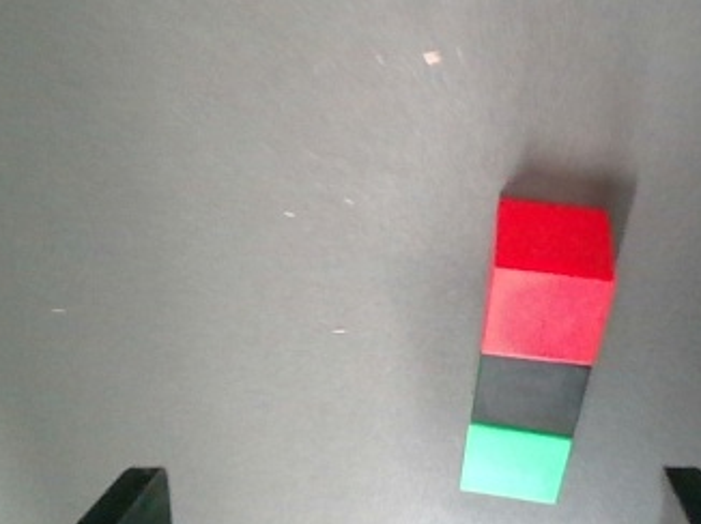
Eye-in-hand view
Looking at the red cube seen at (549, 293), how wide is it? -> 3.5 centimetres.
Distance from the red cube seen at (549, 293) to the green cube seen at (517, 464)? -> 8.2 centimetres.
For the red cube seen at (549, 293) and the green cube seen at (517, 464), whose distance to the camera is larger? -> The green cube.
